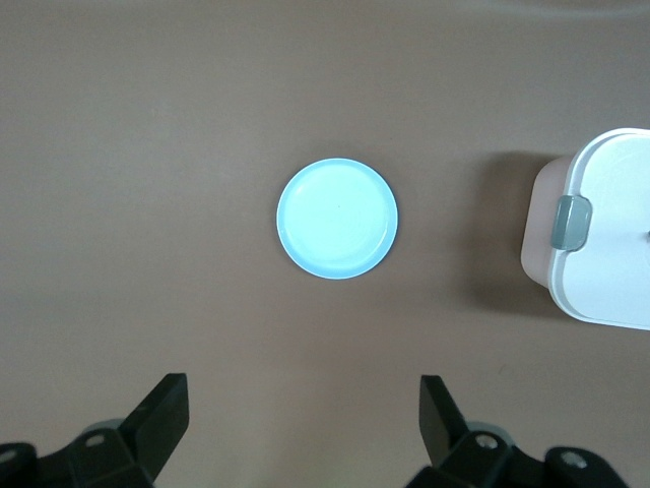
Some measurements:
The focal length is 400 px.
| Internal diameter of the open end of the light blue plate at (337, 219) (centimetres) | 17 centimeters |
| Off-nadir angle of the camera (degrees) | 7 degrees |
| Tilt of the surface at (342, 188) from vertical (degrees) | 87 degrees |
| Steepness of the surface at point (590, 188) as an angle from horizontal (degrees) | 1 degree |
